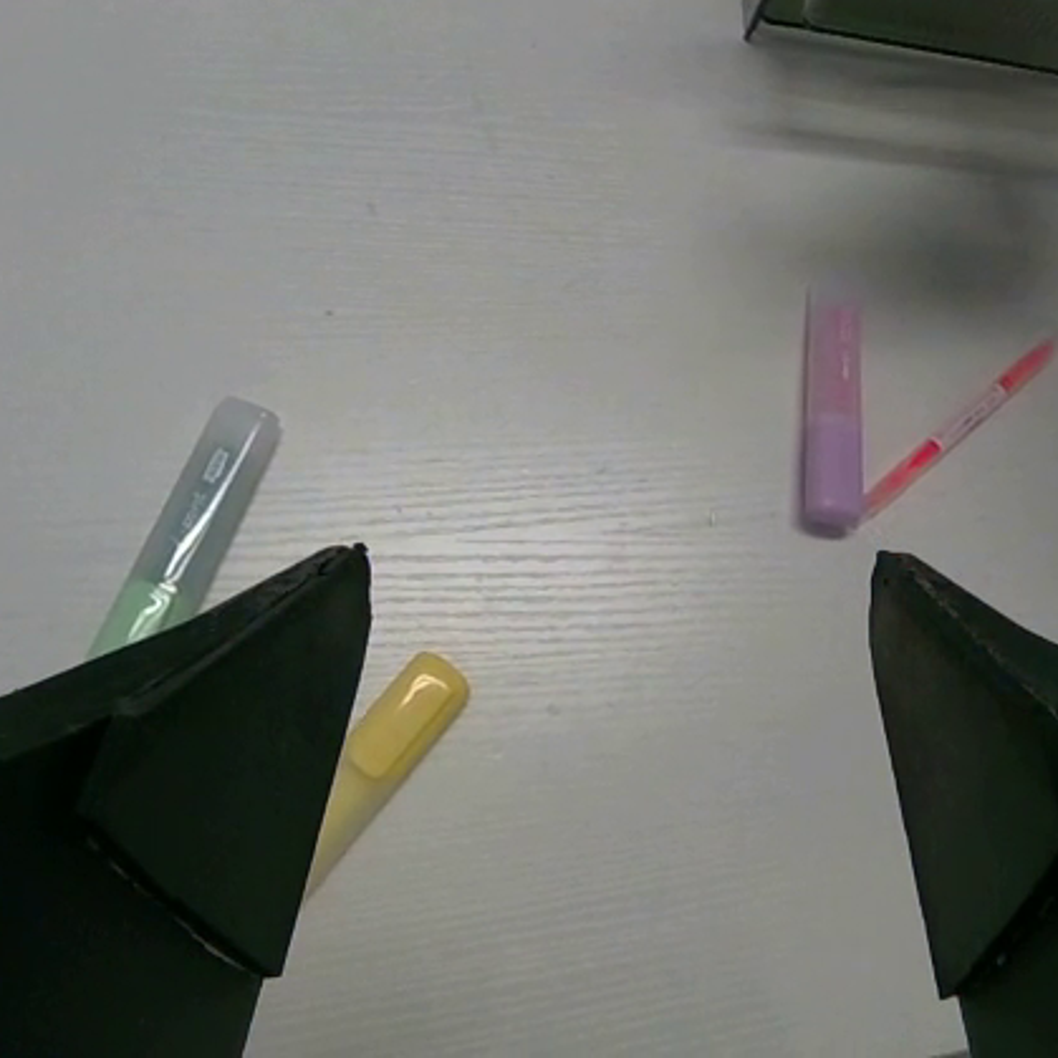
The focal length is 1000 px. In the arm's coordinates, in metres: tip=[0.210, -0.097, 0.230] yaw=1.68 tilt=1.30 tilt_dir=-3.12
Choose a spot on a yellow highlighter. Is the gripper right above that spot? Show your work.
Yellow highlighter: pixel (425, 698)
Spot straight below the gripper: (464, 751)
Gap right in the image ≈ -0.015 m
Gap up in the image ≈ 0.015 m
Image right, in the arm's axes = (cos(yaw), sin(yaw)) = (cos(1.68), sin(1.68)) = (-0.109, 0.994)
Image up, in the arm's axes = (-sin(yaw), cos(yaw)) = (-0.994, -0.109)
Move = gap right * image right + gap up * image up = -0.015 * (-0.109, 0.994) + 0.015 * (-0.994, -0.109) = (-0.013, -0.017) m
Target = tip + move = (0.210, -0.097) + (-0.013, -0.017) = (0.197, -0.114) m
Length of the move = sqrt((-0.013)^2 + (-0.017)^2) = 0.021 m
Lined up (within 0.02 m)? 0.021 >= 0.02, so no
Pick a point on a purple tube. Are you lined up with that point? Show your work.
Purple tube: pixel (834, 478)
Spot straight below the gripper: (464, 751)
Gap right in the image ≈ 0.138 m
Gap up in the image ≈ 0.109 m
Image right, in the arm's axes = (cos(yaw), sin(yaw)) = (cos(1.68), sin(1.68)) = (-0.109, 0.994)
Image up, in the arm's axes = (-sin(yaw), cos(yaw)) = (-0.994, -0.109)
Move = gap right * image right + gap up * image up = 0.138 * (-0.109, 0.994) + 0.109 * (-0.994, -0.109) = (-0.123, 0.125) m
Target = tip + move = (0.210, -0.097) + (-0.123, 0.125) = (0.087, 0.028) m
Length of the move = sqrt((-0.123)^2 + 0.125^2) = 0.175 m
Lined up (within 0.02 m)? 0.175 >= 0.02, so no
